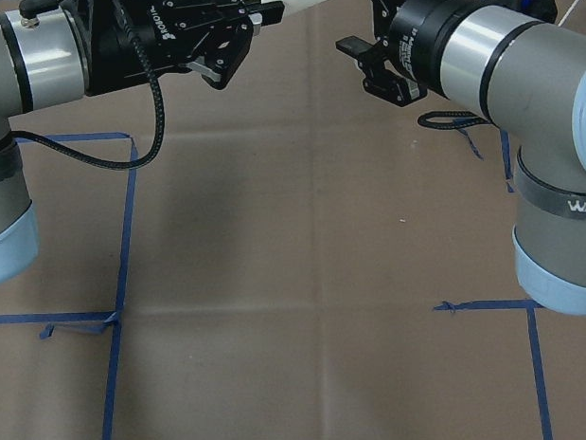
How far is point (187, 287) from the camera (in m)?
0.805
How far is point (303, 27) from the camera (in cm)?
94.9
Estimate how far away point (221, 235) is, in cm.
83.1
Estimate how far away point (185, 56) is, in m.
0.522
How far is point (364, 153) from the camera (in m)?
0.866
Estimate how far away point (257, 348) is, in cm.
77.2
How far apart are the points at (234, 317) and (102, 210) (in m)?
0.225
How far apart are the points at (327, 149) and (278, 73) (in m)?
0.134
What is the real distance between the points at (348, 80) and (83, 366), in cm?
49.1
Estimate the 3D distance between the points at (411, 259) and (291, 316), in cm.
16.1
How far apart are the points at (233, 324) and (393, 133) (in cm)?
31.7
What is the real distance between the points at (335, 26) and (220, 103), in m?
0.201
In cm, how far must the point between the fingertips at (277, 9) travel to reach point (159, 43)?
12.5
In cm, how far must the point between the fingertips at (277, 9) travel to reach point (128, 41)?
15.5
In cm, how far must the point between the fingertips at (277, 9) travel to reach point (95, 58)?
18.1
